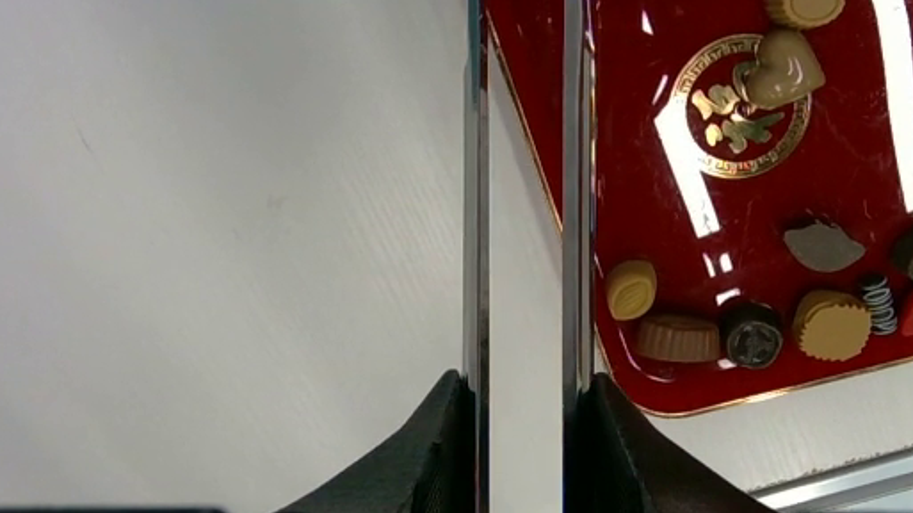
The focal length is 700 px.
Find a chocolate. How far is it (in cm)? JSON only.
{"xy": [751, 325], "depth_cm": 29.4}
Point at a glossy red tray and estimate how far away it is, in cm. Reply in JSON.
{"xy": [899, 150], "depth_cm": 27.4}
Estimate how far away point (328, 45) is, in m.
0.277
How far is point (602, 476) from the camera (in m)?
0.108
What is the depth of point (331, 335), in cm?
33.3
